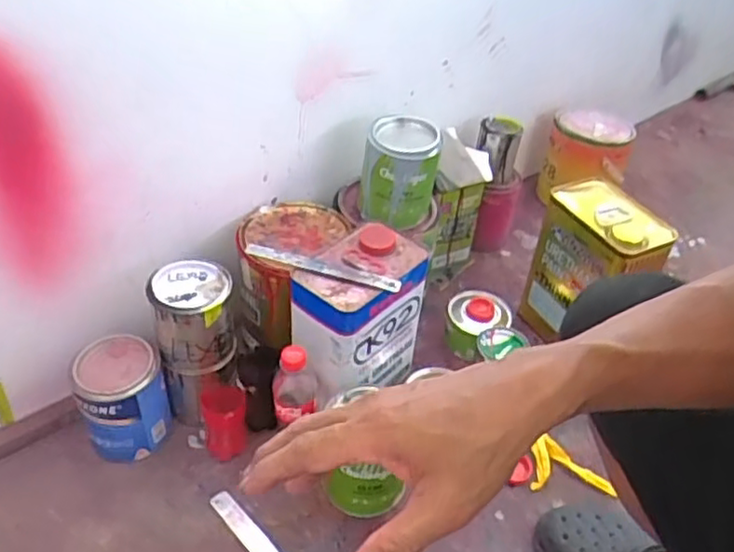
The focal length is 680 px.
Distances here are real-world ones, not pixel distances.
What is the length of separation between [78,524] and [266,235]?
1.424ft

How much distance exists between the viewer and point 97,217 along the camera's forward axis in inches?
34.44

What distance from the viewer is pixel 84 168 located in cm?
82.1

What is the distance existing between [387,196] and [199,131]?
0.892 ft

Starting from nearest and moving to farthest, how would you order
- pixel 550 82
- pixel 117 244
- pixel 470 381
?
pixel 470 381, pixel 117 244, pixel 550 82

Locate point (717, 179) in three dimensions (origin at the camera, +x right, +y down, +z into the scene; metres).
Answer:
(0.854, -0.235, 1.644)

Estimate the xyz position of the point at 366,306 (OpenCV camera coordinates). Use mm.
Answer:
(-1, 36, 799)

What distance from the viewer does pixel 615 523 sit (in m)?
0.83

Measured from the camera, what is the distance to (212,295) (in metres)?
0.83

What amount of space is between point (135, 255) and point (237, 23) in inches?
17.16

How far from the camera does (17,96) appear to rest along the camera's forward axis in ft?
2.21

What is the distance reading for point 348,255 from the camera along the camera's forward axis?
0.85 meters

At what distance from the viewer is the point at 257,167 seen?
3.312ft

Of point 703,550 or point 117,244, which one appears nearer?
point 703,550

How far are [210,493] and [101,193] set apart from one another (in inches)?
16.21

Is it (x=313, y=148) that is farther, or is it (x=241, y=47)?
(x=313, y=148)

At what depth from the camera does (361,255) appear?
0.85m

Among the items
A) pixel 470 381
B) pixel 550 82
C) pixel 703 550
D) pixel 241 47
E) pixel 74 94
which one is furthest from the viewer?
pixel 550 82

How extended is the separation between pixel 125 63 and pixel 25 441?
512 millimetres

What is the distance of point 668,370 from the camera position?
1.327 ft

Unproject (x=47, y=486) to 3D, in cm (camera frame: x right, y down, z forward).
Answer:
(-40.4, 26.5, 85.3)

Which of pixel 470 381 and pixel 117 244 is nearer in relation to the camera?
pixel 470 381

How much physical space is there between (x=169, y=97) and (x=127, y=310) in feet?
1.09
